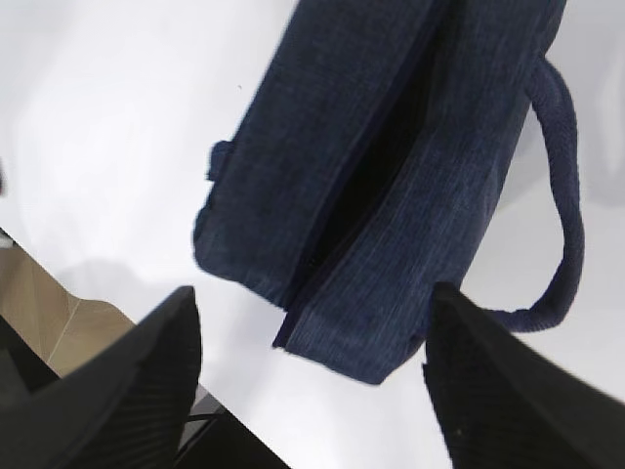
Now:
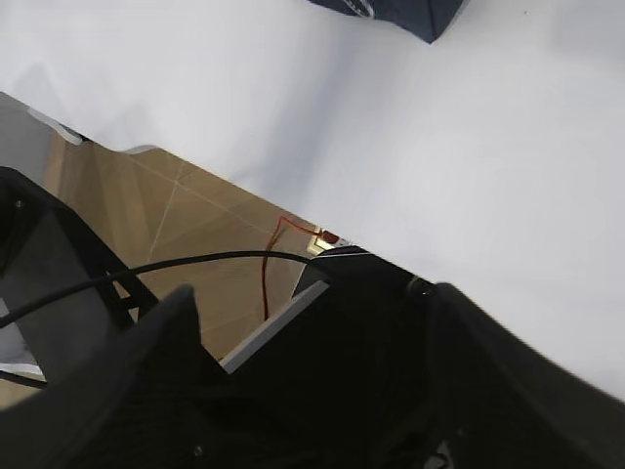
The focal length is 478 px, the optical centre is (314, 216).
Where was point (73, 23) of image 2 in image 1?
[44, 157]
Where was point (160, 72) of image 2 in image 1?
[128, 240]
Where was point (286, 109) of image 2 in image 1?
[242, 321]
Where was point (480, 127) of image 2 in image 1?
[404, 401]
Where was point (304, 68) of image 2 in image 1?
hidden
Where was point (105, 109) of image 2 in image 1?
[70, 255]
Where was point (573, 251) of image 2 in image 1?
out of view
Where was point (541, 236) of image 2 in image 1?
out of view
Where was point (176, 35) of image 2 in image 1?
[147, 211]
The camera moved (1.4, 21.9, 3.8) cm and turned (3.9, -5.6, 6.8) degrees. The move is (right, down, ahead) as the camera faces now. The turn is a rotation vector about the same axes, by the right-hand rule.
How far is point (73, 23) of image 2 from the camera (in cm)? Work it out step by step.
Same point in image 1: (44, 157)
Lens distortion: small
Without the rotation = (44, 157) rotated by (-3.9, 5.6, -6.8) degrees = (101, 220)
Disparity in y = 220 - 23 = 197 px
Pixels from centre = 220 - 216 = 4 px
Depth = (focal length × move down - pixels from centre × move ahead) / disparity = (478 × 21.9 - 4 × 3.8) / 197 = (10468.2 - 15.2) / 197 = 10453 / 197 = 53.1 cm
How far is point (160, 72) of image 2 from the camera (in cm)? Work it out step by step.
Same point in image 1: (128, 240)
Lens distortion: small
Without the rotation = (128, 240) rotated by (-3.9, 5.6, -6.8) degrees = (185, 290)
Disparity in y = 290 - 72 = 218 px
Pixels from centre = 290 - 216 = 74 px
Depth = (focal length × move down - pixels from centre × move ahead) / disparity = (478 × 21.9 - 74 × 3.8) / 218 = (10468.2 - 281.2) / 218 = 10187 / 218 = 46.7 cm
